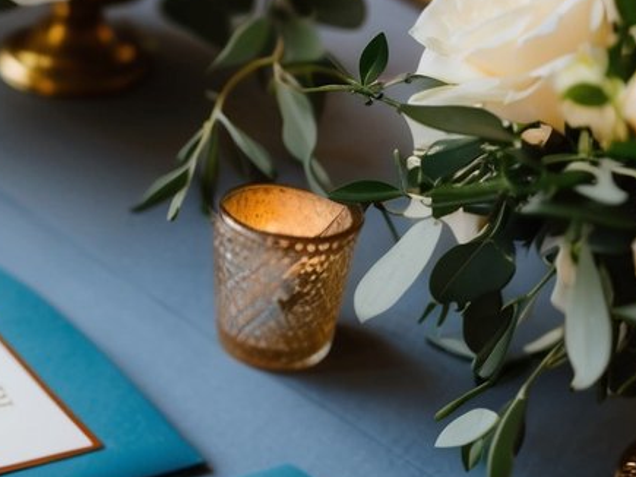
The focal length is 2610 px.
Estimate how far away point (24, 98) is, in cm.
120.9
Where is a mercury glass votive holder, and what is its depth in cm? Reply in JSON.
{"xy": [281, 274], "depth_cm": 97.9}
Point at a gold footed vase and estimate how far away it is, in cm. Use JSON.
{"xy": [73, 51], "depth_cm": 121.0}
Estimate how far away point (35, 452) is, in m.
0.947
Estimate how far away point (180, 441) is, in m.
0.960
